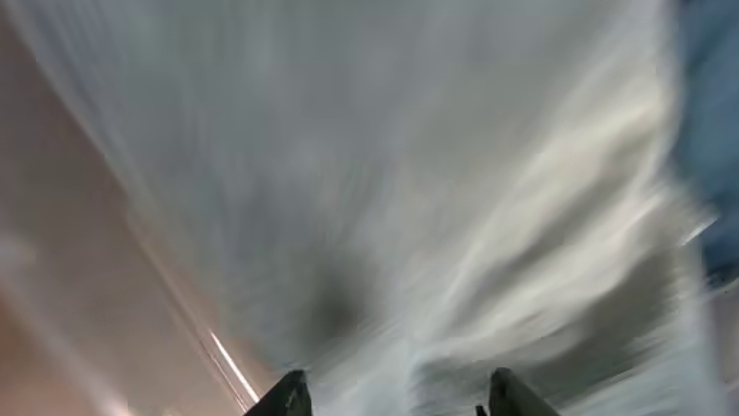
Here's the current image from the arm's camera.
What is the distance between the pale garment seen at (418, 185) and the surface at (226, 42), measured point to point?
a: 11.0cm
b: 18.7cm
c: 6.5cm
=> a
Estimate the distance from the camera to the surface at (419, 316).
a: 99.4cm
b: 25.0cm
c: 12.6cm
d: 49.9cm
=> b
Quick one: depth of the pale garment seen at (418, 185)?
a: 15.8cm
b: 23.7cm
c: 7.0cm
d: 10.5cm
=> b
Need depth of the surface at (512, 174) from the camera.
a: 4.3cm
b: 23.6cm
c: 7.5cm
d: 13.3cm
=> b
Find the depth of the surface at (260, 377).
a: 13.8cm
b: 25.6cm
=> b
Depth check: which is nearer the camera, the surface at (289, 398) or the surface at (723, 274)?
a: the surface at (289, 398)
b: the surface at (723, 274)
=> a
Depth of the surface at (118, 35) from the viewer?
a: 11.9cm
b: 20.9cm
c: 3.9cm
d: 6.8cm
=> b
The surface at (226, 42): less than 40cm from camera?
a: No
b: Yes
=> b
